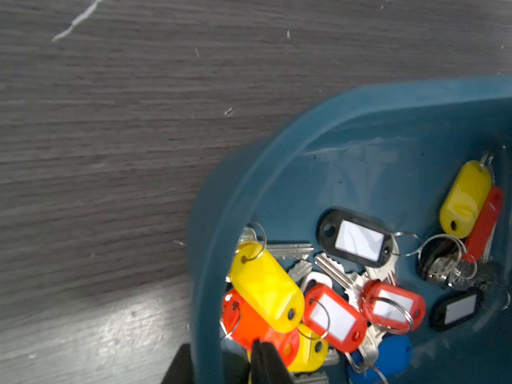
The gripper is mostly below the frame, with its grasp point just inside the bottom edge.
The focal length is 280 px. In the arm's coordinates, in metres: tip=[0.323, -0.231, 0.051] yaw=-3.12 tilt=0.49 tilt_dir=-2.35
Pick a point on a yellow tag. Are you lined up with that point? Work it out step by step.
Yellow tag: pixel (263, 284)
Going straight down, the gripper lands at: (191, 312)
Gap right in the image ≈ 0.022 m
Gap up in the image ≈ 0.019 m
Image right, in the arm's axes = (cos(yaw), sin(yaw)) = (cos(-3.12), sin(-3.12)) = (-1.000, -0.022)
Image up, in the arm's axes = (-sin(yaw), cos(yaw)) = (0.022, -1.000)
Move = gap right × image right + gap up × image up = 0.022 × (-1.000, -0.022) + 0.019 × (0.022, -1.000) = (-0.022, -0.019) m
Goal = tip + move = (0.323, -0.231) + (-0.022, -0.019) = (0.301, -0.250) m
Length of the move = √((-0.022)² + (-0.019)²) = 0.029 m
Lined up (within 0.02 m)? 0.029 ≥ 0.02, so no
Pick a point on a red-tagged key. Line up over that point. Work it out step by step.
Red-tagged key: pixel (330, 316)
Going straight down, the gripper lands at: (191, 312)
Gap right in the image ≈ 0.062 m
Gap up in the image ≈ -0.004 m
Image right, in the arm's axes = (cos(yaw), sin(yaw)) = (cos(-3.12), sin(-3.12)) = (-1.000, -0.022)
Image up, in the arm's axes = (-sin(yaw), cos(yaw)) = (0.022, -1.000)
Move = gap right × image right + gap up × image up = 0.062 × (-1.000, -0.022) + (-0.004) × (0.022, -1.000) = (-0.062, 0.003) m
Goal = tip + move = (0.323, -0.231) + (-0.062, 0.003) = (0.261, -0.228) m
Length of the move = √((-0.062)² + 0.003²) = 0.062 m
Already lined up (within 0.02 m)? 0.062 ≥ 0.02, so no
